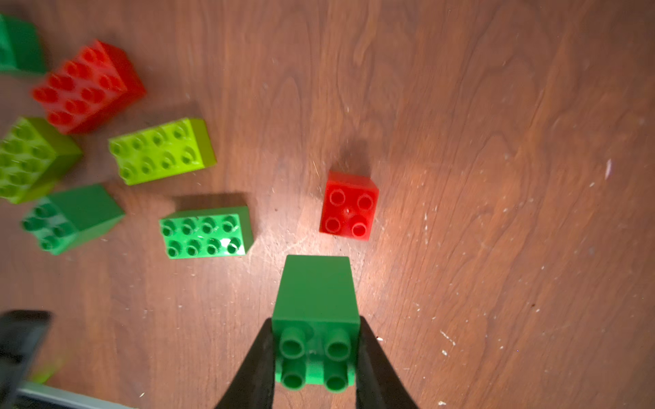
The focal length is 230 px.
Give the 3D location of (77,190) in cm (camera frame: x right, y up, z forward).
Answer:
(-17.9, 0.7, 17.2)

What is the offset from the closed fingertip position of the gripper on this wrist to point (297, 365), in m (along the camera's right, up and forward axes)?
(-0.007, -0.005, -0.013)

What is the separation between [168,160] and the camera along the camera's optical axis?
15.6 cm

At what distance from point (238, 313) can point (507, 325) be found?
0.235 meters

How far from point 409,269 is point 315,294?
12.5 cm

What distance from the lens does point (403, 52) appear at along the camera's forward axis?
15.1 cm

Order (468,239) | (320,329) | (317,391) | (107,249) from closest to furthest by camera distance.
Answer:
(320,329) → (468,239) → (107,249) → (317,391)

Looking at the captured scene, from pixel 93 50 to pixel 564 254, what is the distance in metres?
0.360

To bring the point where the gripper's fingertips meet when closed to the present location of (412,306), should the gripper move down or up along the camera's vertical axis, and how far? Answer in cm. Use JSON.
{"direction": "down", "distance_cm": 3.4}

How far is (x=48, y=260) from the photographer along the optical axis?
209 mm

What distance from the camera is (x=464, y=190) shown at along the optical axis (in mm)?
170

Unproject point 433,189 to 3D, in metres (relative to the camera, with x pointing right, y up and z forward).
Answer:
(0.088, 0.008, 0.172)

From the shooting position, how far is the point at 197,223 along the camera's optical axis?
0.171m

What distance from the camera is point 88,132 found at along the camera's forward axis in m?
0.178

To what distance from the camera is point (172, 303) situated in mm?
213

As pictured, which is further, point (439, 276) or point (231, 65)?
point (439, 276)

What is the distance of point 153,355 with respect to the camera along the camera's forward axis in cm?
22.9

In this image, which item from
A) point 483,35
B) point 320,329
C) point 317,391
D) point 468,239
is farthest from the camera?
point 317,391

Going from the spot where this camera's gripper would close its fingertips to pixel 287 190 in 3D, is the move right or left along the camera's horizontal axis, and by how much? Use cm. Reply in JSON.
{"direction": "left", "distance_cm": 2.3}

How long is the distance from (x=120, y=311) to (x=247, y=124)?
0.209 metres

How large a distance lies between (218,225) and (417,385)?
22.8 centimetres

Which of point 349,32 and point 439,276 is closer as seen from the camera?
point 349,32

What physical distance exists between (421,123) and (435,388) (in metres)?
0.226

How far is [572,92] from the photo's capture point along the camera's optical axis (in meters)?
0.151

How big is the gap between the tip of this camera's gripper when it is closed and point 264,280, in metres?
0.115

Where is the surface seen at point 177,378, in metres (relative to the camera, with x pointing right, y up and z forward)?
(-0.142, -0.170, 0.235)
